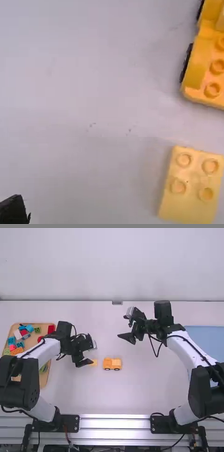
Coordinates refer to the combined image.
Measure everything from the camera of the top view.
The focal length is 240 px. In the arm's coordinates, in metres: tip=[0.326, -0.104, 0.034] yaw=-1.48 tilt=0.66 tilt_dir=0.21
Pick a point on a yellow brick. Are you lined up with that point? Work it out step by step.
Yellow brick: at (193, 185)
Going straight down, the gripper lands at: (154, 191)
Offset right in the image ≈ 0.025 m
Offset up in the image ≈ 0.005 m
Image right, in the arm's axes = (cos(yaw), sin(yaw)) = (cos(-1.48), sin(-1.48)) = (0.091, -0.996)
Image up, in the arm's axes = (-sin(yaw), cos(yaw)) = (0.996, 0.091)
Move = offset right × image right + offset up × image up = 0.025 × (0.091, -0.996) + 0.005 × (0.996, 0.091) = (0.007, -0.024) m
Target = tip + move = (0.326, -0.104) + (0.007, -0.024) = (0.333, -0.128) m
Distance to move = √(0.007² + (-0.024)²) = 0.025 m
Lined up (within 0.02 m)? 0.025 ≥ 0.02, so no
